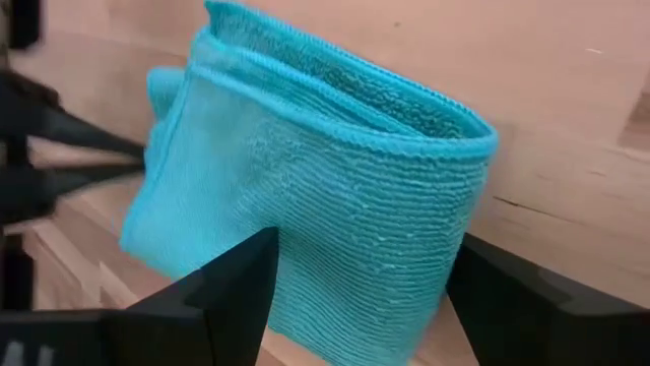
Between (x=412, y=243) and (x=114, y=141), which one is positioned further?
(x=114, y=141)

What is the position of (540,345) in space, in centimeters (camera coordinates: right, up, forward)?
(4.0, -3.0, 6.2)

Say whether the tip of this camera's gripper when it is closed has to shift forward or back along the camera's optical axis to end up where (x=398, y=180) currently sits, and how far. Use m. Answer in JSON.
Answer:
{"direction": "back", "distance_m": 0.027}

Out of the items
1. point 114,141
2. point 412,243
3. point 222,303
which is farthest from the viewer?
point 114,141

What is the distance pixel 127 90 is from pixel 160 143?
0.071 metres

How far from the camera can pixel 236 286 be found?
0.069m

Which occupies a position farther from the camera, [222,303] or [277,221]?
[277,221]

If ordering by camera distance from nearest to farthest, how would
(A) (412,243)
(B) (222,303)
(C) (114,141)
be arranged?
(B) (222,303), (A) (412,243), (C) (114,141)

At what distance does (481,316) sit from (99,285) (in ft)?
0.892

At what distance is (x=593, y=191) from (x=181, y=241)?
0.143m

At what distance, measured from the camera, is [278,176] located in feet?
0.337

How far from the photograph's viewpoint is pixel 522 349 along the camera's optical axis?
67 millimetres

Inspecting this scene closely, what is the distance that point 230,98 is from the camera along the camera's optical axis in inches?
4.44

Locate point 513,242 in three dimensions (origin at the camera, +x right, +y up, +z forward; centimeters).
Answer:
(4.9, -1.5, 8.8)

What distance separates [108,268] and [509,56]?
0.883 feet

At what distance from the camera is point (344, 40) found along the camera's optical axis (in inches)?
4.21

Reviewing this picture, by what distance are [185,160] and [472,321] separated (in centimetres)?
11.7

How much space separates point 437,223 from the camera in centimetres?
8.5

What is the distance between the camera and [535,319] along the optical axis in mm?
63

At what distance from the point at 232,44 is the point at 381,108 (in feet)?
0.198

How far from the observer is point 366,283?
0.310 ft

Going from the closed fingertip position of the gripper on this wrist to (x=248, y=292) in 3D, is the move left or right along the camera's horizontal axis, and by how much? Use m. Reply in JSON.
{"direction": "left", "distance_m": 0.030}

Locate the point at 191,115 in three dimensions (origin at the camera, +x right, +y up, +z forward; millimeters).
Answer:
(-54, 27, 128)

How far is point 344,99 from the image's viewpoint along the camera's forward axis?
3.75 inches

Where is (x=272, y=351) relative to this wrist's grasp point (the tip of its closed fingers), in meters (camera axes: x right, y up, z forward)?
(-0.036, -0.056, 0.038)

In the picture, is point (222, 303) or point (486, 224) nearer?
point (222, 303)

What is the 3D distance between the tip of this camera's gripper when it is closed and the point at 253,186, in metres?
0.041
